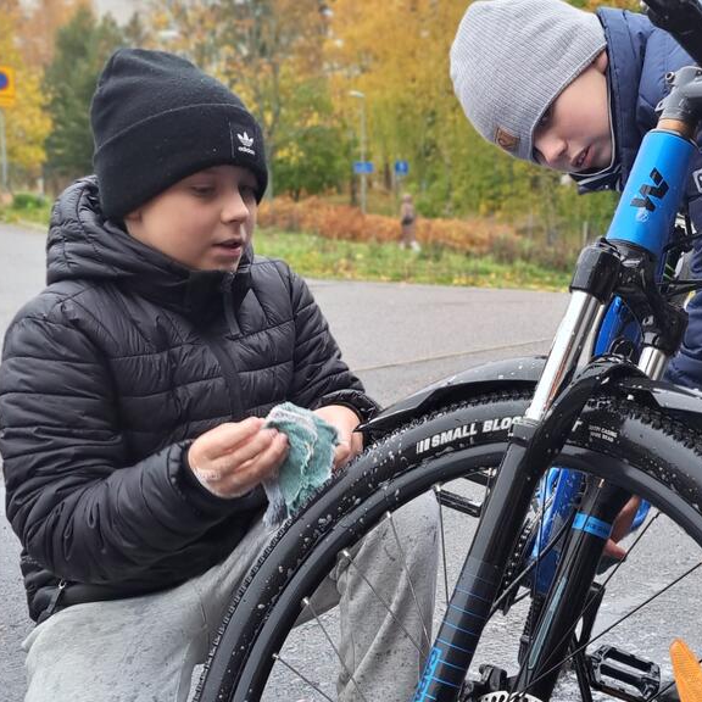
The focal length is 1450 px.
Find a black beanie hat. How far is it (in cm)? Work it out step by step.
Position in the image: (165, 128)
Edge pixels: (93, 128), (260, 129)
Size in the image = √((260 − 93)² + (129 − 128)²) = 167 px
Physical size ≈ 21.0 cm
Depth = focal length × physical size ÷ size in the image = 1450 × 21.0 ÷ 167 = 182.3 cm
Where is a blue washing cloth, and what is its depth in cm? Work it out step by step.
Position in the image: (299, 460)
Edge pixels: (279, 523), (310, 410)
Size in the image = √((310 − 279)² + (523 − 410)²) = 117 px
Physical size ≈ 13.2 cm
Depth = focal length × physical size ÷ size in the image = 1450 × 13.2 ÷ 117 = 163.6 cm
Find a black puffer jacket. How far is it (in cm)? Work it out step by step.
Position in the image: (140, 405)
Edge pixels: (42, 617), (250, 255)
Size in the image = √((250 − 42)² + (617 − 255)²) = 418 px
Physical size ≈ 51.7 cm
Depth = focal length × physical size ÷ size in the image = 1450 × 51.7 ÷ 418 = 179.3 cm
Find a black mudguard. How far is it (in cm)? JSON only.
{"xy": [633, 389], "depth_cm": 148.4}
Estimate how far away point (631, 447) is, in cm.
144.8
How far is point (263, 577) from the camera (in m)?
1.59
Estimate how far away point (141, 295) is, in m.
1.84
